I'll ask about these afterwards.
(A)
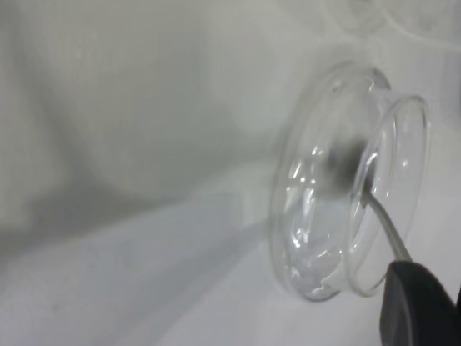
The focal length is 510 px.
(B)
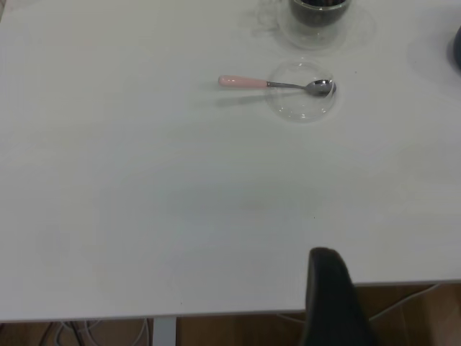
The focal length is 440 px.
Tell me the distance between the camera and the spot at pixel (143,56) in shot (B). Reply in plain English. Depth: 0.586 m.
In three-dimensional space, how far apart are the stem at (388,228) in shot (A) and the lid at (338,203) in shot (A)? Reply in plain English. Roughly 0.075 m in a straight line.
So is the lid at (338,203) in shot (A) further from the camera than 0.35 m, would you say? No.
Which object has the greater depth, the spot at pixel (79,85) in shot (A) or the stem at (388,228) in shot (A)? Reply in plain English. It would be the stem at (388,228) in shot (A).
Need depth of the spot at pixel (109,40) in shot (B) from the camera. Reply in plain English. Estimated at 0.599 m.
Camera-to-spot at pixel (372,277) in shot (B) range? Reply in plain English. I'd say 0.459 m.
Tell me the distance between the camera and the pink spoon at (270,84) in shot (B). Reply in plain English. The depth is 0.561 m.
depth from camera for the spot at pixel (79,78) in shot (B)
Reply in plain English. 0.574 m or so.
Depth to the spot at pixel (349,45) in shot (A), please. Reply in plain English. The spot at pixel (349,45) in shot (A) sits about 0.191 m away.
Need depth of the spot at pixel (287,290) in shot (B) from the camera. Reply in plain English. It's about 0.456 m away.
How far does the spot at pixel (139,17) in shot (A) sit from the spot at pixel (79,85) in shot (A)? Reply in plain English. About 0.020 m apart.
